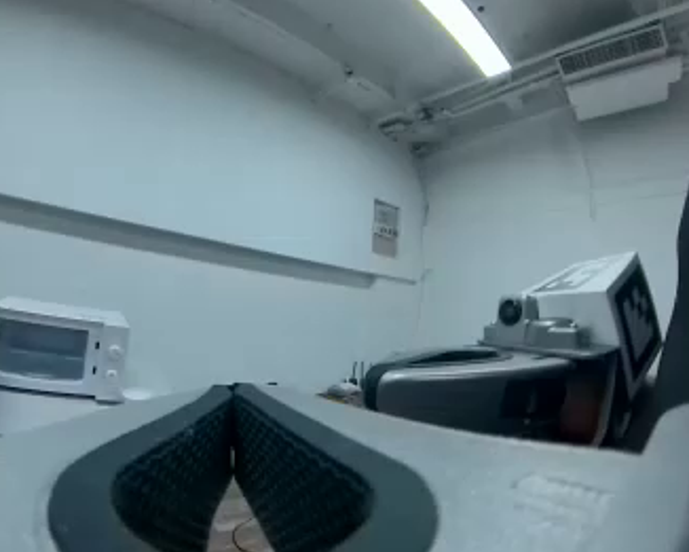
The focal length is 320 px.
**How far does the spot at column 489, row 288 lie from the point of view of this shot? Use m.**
Roughly 3.387 m

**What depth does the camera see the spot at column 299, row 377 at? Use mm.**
Roughly 2807 mm

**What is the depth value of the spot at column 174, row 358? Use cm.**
Roughly 199.8 cm

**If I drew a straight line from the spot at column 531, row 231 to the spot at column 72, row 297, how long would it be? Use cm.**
Roughly 387.6 cm

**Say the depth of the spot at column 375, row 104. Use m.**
Roughly 3.013 m

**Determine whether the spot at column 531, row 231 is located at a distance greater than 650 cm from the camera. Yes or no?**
No

